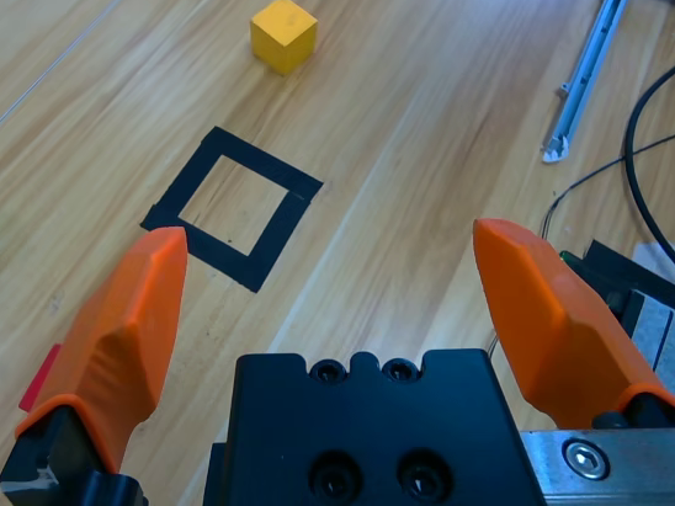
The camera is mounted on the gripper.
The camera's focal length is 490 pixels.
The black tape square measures 10.0 cm across.
